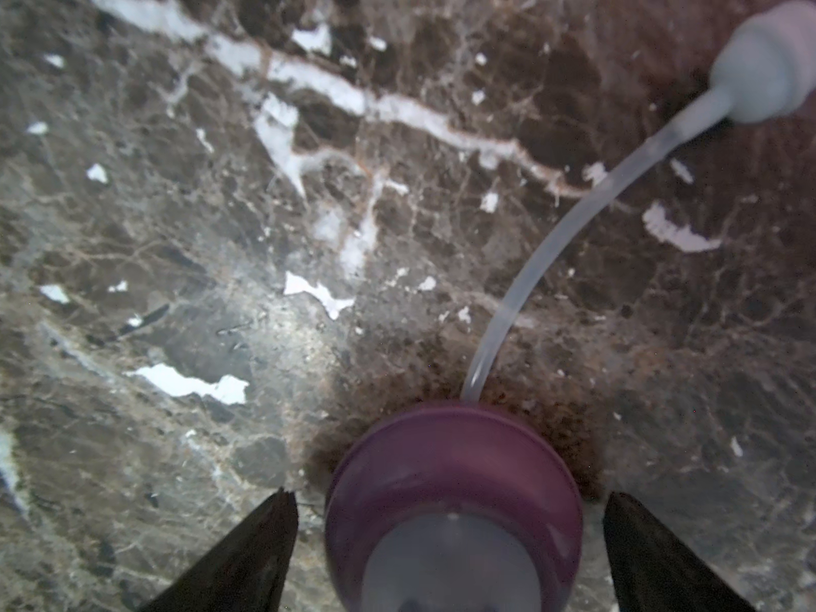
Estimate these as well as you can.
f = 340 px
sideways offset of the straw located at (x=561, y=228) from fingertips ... Right: 2.8 cm
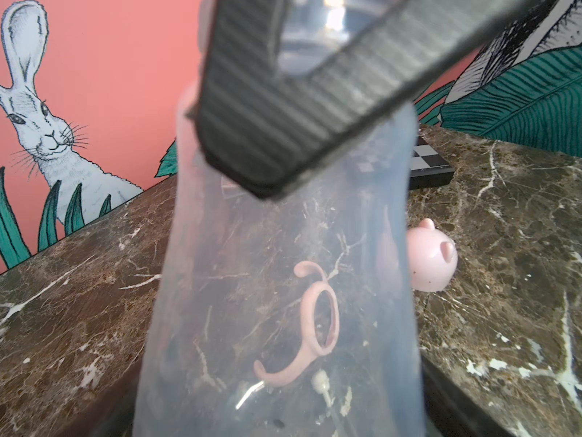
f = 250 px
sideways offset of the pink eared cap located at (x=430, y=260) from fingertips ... Right: 16.7 cm
